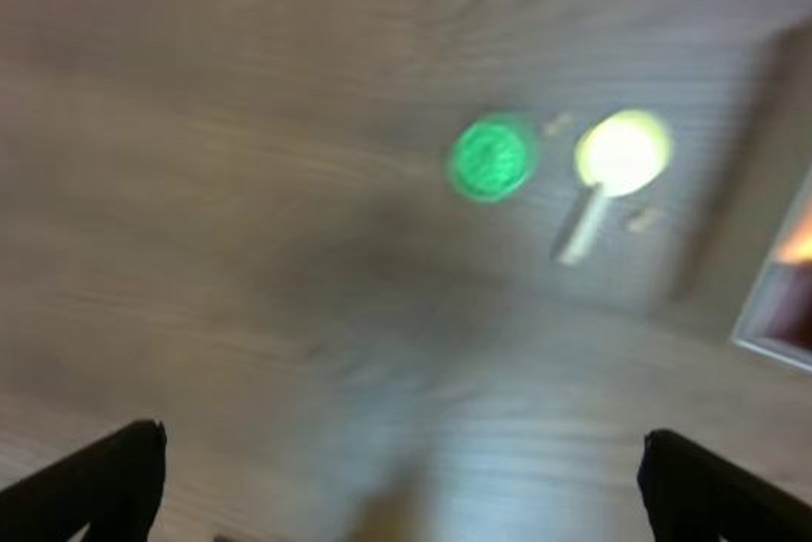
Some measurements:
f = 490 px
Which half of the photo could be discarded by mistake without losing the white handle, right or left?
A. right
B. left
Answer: B. left
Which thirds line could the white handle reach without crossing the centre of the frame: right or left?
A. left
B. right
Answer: B. right
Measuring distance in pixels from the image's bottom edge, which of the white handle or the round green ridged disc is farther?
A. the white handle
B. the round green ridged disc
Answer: B. the round green ridged disc
